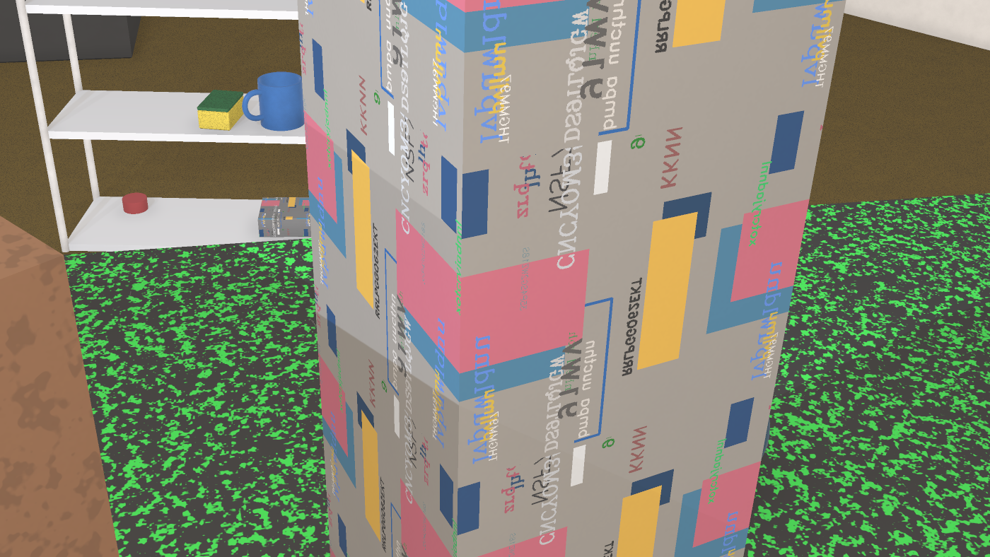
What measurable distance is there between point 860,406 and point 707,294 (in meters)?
0.21

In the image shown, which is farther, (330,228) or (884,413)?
(884,413)

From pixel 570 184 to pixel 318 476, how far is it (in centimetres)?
19.9

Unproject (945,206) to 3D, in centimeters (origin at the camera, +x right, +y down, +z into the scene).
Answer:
(20.5, -3.3, 51.9)

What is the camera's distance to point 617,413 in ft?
0.66

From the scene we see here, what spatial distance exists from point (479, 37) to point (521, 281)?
0.04m

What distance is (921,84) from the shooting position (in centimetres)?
299.9

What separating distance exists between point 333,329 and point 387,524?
0.04 m

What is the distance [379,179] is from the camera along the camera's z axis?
0.640 ft

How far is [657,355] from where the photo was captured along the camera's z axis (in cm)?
19.9

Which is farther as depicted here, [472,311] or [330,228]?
[330,228]

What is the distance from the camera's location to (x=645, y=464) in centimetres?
21.1

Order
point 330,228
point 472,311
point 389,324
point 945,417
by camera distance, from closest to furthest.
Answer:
point 472,311 → point 389,324 → point 330,228 → point 945,417

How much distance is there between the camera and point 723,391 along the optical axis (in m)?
0.21

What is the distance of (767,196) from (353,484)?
114mm

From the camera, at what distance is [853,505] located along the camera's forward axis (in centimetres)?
34.1

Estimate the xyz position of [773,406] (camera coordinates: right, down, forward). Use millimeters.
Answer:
(93, 43, 382)

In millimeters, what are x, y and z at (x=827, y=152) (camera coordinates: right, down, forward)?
(756, -287, 2594)

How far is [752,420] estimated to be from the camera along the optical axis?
22.0cm

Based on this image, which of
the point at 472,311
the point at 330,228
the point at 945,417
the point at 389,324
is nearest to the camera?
the point at 472,311

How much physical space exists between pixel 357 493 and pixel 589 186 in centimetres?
10.8

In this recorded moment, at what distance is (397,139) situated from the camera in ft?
0.60

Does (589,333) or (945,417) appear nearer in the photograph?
(589,333)
